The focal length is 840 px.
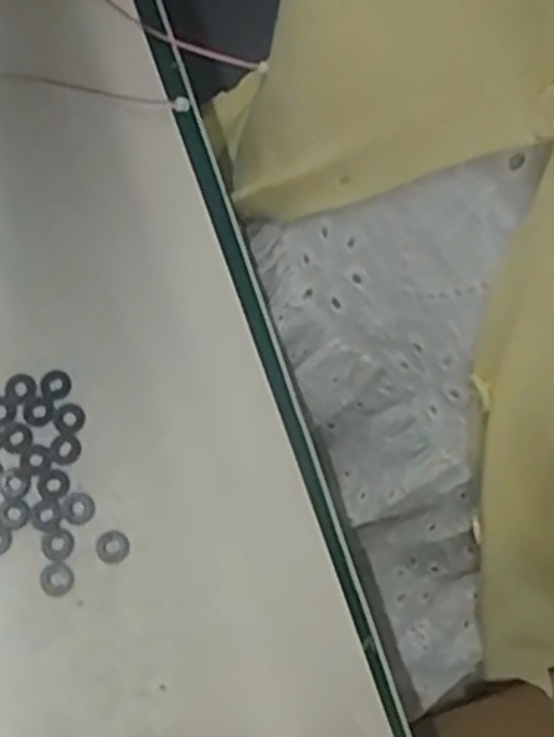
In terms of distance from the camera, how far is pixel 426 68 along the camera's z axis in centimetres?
24.7

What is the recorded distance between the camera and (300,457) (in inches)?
10.87

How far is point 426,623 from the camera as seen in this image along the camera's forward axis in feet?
1.195

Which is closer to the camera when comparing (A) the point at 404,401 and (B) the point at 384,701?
(B) the point at 384,701

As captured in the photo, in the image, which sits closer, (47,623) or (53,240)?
(47,623)

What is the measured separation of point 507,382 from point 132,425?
0.388ft

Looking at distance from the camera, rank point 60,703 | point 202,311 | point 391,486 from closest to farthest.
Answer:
point 60,703 → point 202,311 → point 391,486

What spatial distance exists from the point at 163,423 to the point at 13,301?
70 millimetres

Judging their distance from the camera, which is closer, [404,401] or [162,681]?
[162,681]

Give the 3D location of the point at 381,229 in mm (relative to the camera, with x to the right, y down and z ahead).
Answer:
(33, -44, 283)

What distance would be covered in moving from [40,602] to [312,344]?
0.142 metres

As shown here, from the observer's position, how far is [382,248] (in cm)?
28.6

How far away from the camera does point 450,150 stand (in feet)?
0.823

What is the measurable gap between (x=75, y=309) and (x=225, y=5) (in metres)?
1.245

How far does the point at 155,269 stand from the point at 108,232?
0.074 ft

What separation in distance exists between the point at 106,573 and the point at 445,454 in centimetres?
12.7

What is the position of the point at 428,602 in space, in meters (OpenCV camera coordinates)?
(0.068, 0.105, 0.372)

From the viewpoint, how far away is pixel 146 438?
0.894 ft

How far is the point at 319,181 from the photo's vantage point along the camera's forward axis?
295mm

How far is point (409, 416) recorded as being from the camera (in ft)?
1.035

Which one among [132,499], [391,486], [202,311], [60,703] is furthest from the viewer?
[391,486]

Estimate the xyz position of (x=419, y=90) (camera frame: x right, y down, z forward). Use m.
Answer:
(0.040, -0.078, 0.251)

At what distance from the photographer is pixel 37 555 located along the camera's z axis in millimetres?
259
